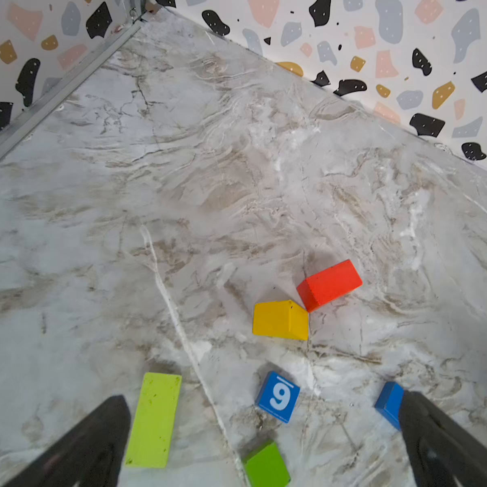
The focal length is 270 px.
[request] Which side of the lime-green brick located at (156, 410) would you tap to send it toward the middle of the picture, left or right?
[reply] left
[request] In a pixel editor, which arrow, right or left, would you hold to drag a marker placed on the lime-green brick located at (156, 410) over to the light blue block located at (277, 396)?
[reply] right
